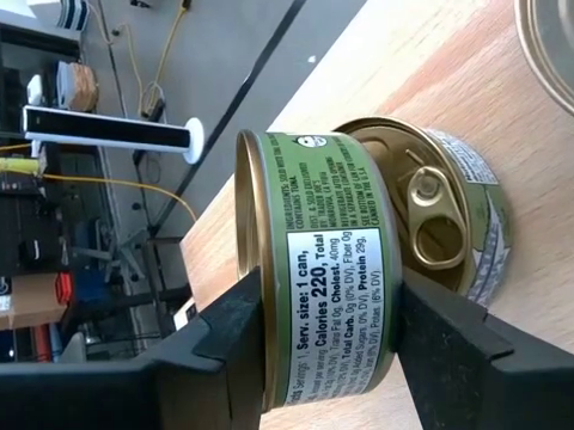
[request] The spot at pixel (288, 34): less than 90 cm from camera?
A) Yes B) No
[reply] B) No
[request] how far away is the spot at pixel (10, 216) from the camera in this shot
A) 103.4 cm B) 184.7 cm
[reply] B) 184.7 cm
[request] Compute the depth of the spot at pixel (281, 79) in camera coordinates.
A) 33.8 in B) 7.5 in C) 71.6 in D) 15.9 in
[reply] C) 71.6 in
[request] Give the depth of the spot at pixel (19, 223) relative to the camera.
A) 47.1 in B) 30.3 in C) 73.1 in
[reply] C) 73.1 in
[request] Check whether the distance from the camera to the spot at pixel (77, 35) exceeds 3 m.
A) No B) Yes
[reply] B) Yes
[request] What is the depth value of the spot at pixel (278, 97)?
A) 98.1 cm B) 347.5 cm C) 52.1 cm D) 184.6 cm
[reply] D) 184.6 cm
